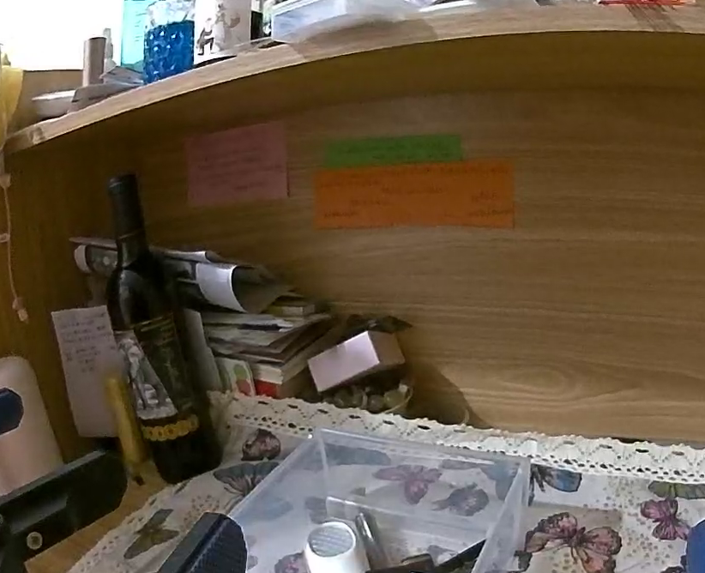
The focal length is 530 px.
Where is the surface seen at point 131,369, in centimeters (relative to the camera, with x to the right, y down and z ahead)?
(-20.3, 6.6, 44.9)

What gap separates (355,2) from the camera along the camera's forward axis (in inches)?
9.77

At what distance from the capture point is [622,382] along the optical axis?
17.68 inches

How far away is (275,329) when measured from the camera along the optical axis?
48.7cm

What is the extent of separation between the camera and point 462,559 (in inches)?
11.26

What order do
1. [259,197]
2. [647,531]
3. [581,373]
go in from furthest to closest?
[259,197] → [581,373] → [647,531]

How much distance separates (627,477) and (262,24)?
1.521 ft

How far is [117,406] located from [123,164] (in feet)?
0.978

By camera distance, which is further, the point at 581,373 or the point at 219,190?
the point at 219,190

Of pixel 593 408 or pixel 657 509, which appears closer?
pixel 657 509

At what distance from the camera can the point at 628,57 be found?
0.269 meters

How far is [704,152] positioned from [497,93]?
0.189 m

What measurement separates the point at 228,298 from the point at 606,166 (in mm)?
358

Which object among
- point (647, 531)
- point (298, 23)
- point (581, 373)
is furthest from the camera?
point (581, 373)

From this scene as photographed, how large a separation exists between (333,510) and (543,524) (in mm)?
163

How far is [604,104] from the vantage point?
403 millimetres

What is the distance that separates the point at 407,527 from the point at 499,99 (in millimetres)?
368

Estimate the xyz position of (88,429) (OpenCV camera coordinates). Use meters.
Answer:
(-0.310, 0.146, 0.541)

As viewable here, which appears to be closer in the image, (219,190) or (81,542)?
(81,542)

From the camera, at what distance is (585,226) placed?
437mm

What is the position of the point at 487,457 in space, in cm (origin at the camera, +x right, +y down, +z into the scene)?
(8.8, 11.2, 32.8)

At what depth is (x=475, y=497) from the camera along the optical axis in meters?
0.366

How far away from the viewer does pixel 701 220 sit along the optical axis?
0.386 metres
